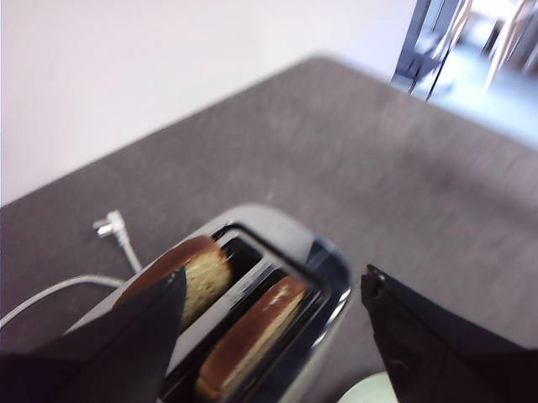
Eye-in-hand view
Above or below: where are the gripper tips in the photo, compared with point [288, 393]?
above

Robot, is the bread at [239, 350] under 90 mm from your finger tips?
no

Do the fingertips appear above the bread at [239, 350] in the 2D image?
yes

